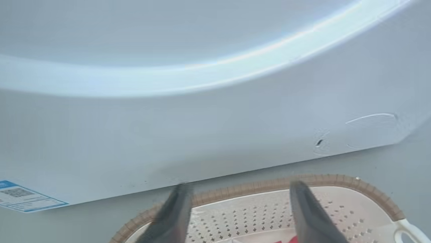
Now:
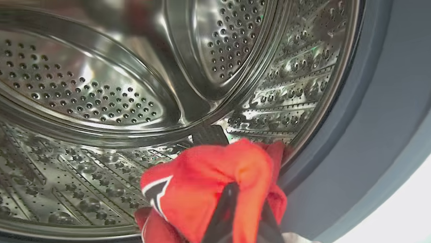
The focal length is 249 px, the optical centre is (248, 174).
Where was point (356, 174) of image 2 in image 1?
out of view
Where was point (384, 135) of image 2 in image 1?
out of view
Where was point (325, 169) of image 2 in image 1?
out of view
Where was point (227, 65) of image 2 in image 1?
out of view
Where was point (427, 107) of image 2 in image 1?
out of view
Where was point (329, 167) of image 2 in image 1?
out of view
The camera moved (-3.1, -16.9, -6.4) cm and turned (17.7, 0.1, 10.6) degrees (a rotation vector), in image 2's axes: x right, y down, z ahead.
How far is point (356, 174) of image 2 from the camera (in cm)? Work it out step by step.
Same point in image 1: out of view, so can't triangulate
Depth ~ 17.9 cm
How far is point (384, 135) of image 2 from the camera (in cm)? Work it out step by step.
Same point in image 1: out of view, so can't triangulate
Depth ~ 15.7 cm
